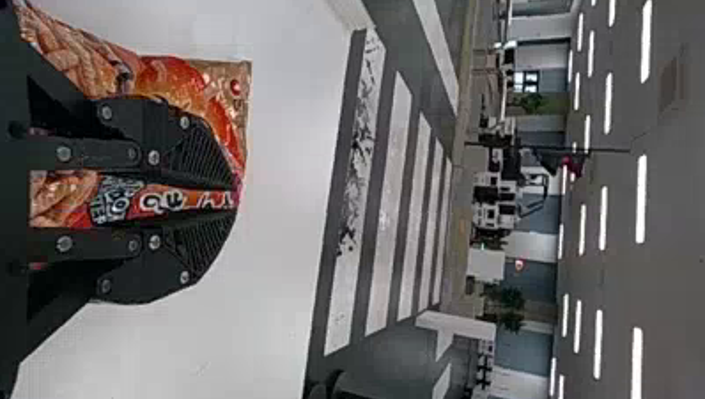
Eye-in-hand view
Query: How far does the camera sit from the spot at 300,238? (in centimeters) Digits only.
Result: 55.3
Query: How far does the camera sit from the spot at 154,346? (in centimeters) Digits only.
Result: 33.5
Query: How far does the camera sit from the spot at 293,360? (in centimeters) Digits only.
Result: 55.7
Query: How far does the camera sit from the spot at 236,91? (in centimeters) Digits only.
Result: 33.6
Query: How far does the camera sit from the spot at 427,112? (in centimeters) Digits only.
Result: 450.8
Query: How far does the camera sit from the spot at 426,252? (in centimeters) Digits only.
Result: 494.8
